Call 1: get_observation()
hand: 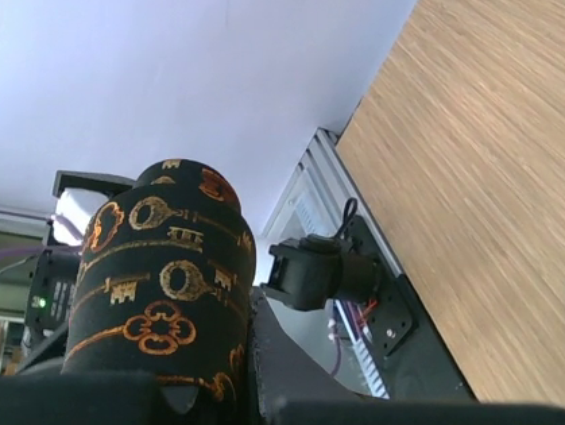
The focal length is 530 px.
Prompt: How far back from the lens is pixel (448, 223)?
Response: ~60.0 cm.

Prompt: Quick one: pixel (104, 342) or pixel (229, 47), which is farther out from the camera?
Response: Pixel (229, 47).

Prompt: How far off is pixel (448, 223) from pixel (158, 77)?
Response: ~46.3 cm.

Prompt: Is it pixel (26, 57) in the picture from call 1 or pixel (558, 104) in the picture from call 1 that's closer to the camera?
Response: Pixel (558, 104) in the picture from call 1.

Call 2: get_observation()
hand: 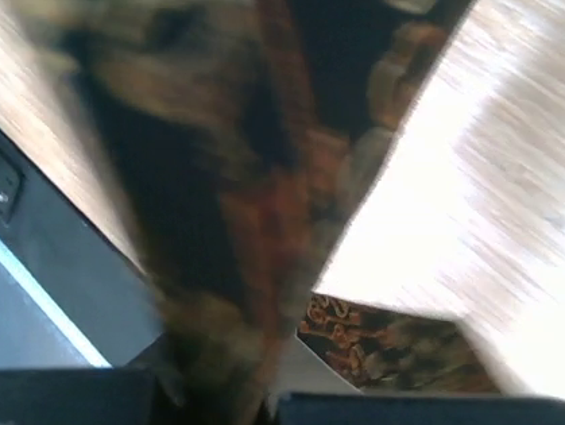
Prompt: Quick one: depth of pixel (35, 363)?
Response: ~56.3 cm.

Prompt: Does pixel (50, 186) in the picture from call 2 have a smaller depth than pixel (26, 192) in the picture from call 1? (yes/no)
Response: Yes.

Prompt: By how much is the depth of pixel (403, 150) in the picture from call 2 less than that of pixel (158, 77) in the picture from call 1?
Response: 44.6 cm.

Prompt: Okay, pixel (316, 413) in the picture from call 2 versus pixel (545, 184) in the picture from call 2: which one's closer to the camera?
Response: Pixel (316, 413) in the picture from call 2.

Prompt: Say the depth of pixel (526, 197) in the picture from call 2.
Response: ~30.8 cm.

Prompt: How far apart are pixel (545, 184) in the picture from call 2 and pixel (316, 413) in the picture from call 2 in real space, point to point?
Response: ~30.7 cm.

